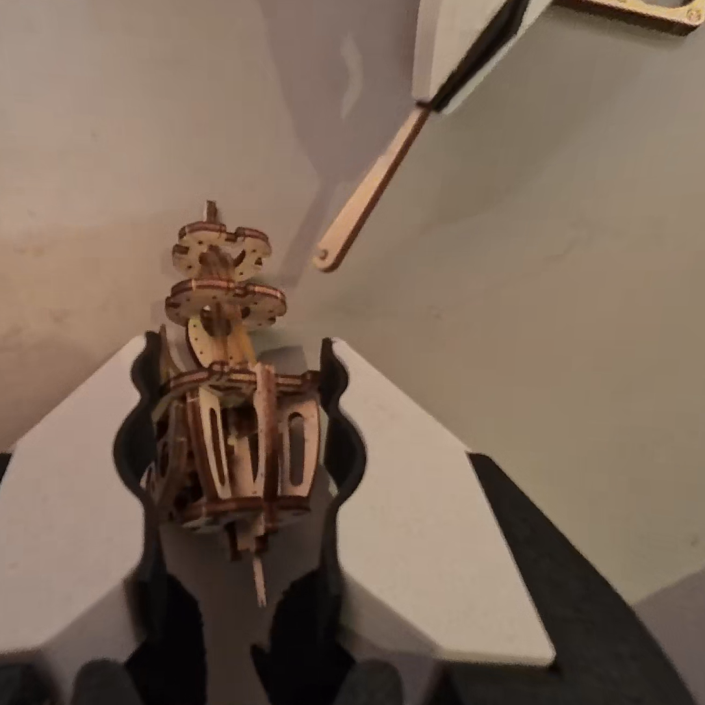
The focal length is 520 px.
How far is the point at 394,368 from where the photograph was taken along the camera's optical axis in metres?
0.179

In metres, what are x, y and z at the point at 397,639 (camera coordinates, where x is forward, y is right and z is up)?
(0.065, 0.005, -0.036)

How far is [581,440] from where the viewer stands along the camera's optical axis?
0.185 metres

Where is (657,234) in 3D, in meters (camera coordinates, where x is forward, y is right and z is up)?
(0.209, 0.100, 0.038)

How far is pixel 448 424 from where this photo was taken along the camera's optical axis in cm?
17.8

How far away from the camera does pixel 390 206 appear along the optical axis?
193 millimetres

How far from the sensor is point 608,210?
0.208 meters

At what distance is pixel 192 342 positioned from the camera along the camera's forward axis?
14.2cm

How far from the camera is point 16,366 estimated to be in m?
0.153

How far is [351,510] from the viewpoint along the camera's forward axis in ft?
0.265

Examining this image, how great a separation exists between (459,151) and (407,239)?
0.039 metres

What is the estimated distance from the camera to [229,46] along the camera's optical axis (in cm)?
19.6

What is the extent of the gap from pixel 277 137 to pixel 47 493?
6.05 inches

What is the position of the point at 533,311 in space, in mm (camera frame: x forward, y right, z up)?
(193, 57, 12)
